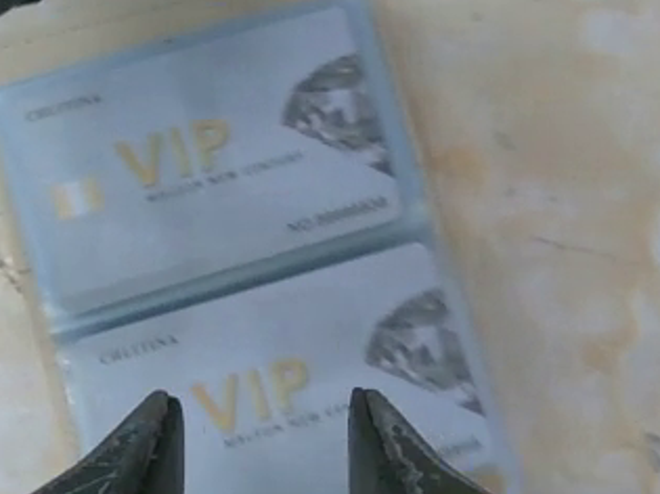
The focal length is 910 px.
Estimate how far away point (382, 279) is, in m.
0.213
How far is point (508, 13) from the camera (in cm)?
23.9
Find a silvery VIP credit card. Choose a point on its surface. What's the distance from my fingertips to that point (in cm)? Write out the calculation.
Where the fingertips would meet: at (265, 418), depth ≈ 14.9 cm
Silvery VIP credit card: at (193, 149), depth ≈ 21.8 cm
Ahead = object depth - fingertip depth = 21.8 - 14.9 = 6.9 cm
Right of the fingertips ≈ -1.9 cm
Down from the fingertips ≈ -5.5 cm
Total distance = √(ahead² + right² + down²) = √(6.9² + (-1.9)² + (-5.5)²) = 9.0 cm
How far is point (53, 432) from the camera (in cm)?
22.0
